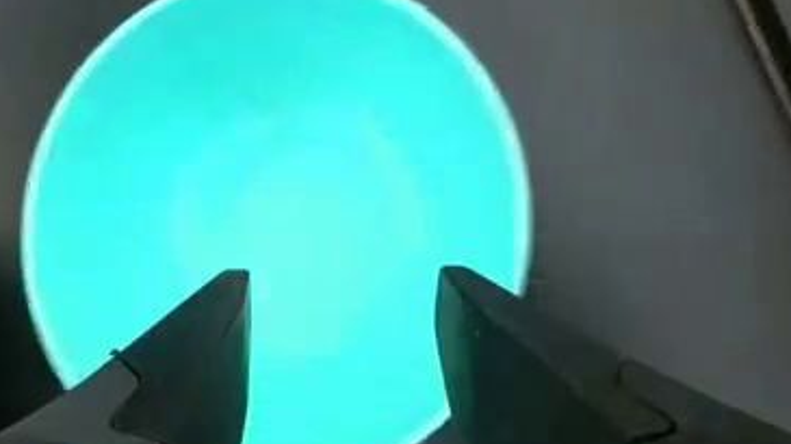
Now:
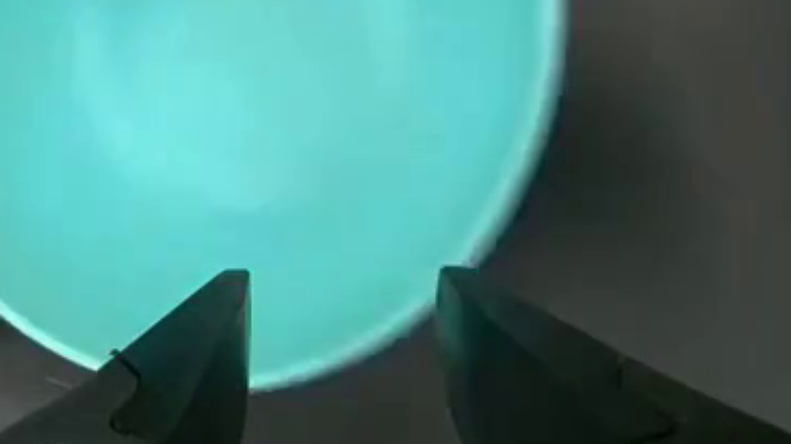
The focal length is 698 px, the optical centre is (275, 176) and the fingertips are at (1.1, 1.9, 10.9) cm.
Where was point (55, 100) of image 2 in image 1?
[154, 254]
